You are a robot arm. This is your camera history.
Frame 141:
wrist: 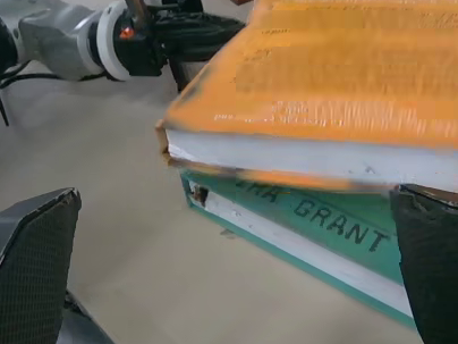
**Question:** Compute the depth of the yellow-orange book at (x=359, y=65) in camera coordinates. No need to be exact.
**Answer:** 23 cm

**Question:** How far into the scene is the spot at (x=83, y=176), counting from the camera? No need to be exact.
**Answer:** 33 cm

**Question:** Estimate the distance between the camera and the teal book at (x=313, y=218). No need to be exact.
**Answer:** 24 cm

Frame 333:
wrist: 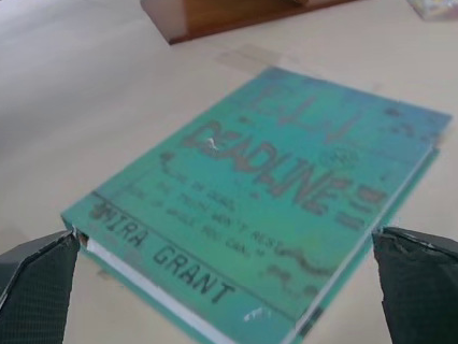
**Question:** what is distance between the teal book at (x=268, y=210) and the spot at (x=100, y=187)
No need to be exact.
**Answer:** 11 cm

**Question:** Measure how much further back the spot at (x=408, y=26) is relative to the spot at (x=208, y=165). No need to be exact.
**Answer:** 20 cm

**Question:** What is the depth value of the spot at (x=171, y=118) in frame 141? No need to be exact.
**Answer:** 23 cm

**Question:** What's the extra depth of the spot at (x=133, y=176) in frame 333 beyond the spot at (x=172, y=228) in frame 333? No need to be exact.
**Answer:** 4 cm

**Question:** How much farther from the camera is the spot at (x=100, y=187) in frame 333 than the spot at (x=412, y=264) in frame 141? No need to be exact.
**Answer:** 19 cm

